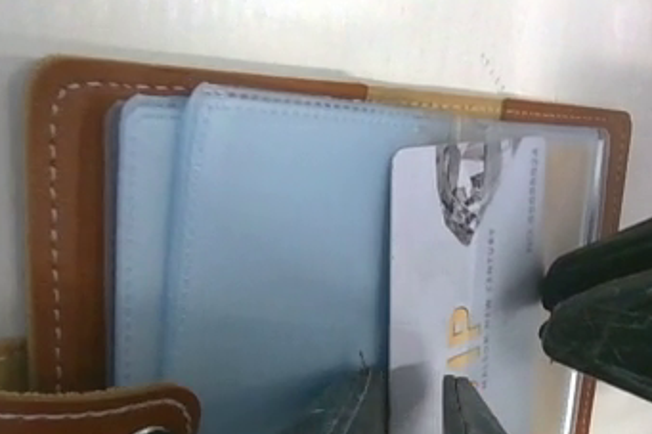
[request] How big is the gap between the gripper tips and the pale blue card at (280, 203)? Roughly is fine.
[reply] 4 centimetres
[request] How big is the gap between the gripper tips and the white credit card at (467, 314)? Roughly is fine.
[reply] 3 centimetres
